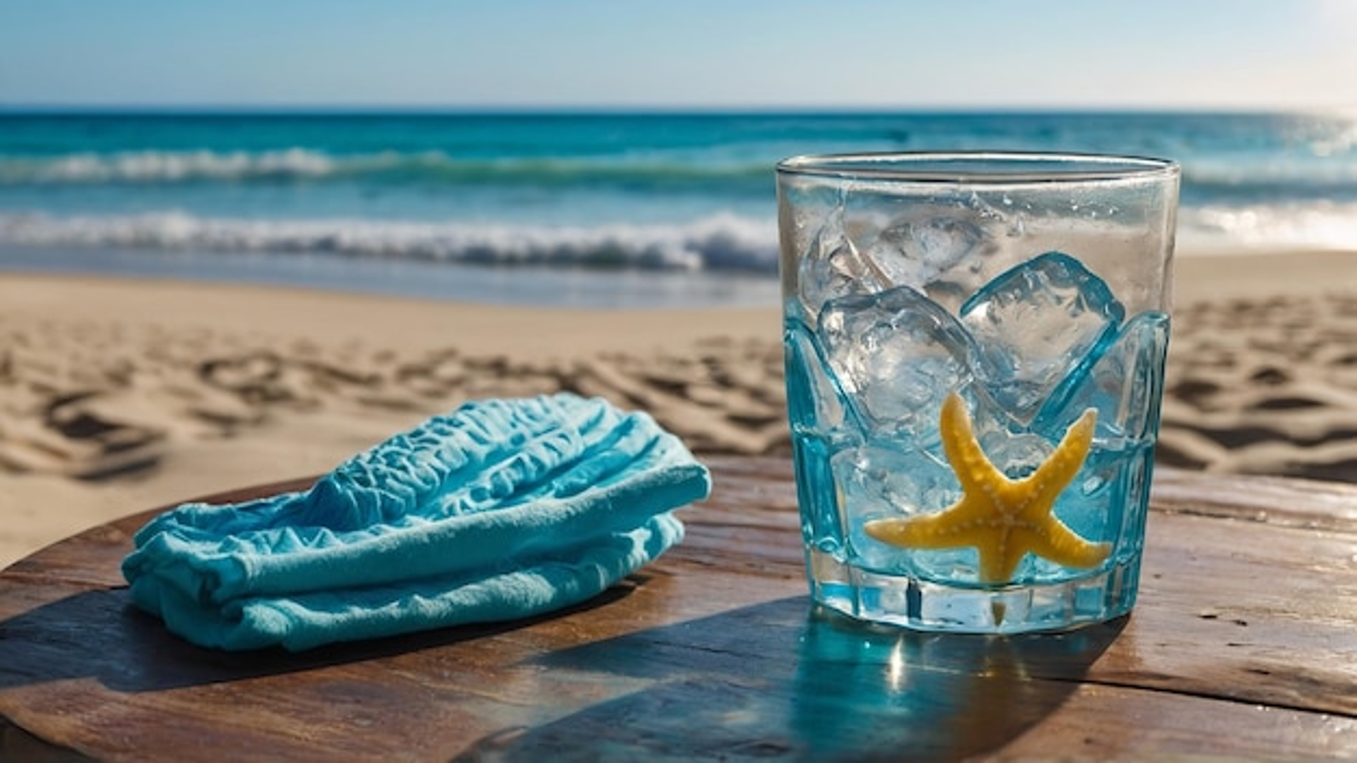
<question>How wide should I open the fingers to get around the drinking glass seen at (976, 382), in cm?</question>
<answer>8 cm</answer>
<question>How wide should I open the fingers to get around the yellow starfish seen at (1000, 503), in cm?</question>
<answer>5 cm</answer>
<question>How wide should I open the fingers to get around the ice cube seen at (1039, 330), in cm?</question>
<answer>3 cm</answer>
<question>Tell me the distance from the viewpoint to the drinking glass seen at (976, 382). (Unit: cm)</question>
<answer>49 cm</answer>
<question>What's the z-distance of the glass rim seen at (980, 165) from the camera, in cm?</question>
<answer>54 cm</answer>
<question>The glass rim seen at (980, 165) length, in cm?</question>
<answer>9 cm</answer>
